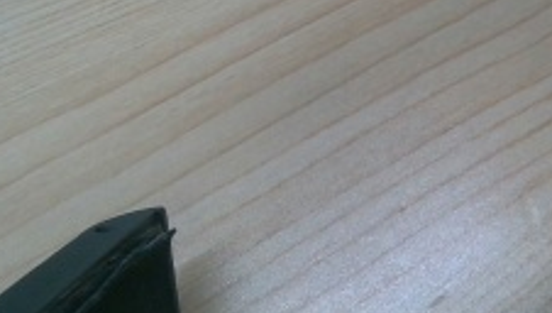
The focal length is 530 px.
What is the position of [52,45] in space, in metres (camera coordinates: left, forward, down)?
(0.054, 0.142, -0.027)

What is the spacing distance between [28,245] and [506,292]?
9.6cm

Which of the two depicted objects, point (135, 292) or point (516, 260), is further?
point (516, 260)

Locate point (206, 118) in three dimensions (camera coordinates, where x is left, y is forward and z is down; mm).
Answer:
(15, 125, -8)

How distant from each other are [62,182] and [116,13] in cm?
4.8

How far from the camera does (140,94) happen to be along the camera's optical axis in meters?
0.131

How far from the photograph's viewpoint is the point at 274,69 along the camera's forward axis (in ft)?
0.424

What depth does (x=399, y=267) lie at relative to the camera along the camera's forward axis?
0.101 meters

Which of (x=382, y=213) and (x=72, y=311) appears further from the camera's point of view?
(x=382, y=213)

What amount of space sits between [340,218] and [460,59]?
0.164 ft

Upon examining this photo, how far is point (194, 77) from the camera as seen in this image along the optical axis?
13.1cm

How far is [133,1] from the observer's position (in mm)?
147

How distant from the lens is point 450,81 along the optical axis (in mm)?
120

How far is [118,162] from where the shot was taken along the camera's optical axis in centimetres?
12.2

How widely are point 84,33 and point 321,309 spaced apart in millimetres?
92

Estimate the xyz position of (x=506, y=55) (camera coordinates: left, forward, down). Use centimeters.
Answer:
(-5.5, 12.2, -2.5)

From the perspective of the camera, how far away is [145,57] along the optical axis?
136 mm

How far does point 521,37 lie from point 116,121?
0.098m

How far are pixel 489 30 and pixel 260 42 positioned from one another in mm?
57

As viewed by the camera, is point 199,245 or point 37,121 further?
point 37,121

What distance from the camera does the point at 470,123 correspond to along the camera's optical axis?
0.375 feet

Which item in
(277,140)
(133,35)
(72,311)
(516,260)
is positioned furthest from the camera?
(133,35)

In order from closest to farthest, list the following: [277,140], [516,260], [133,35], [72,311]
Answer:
[72,311], [516,260], [277,140], [133,35]
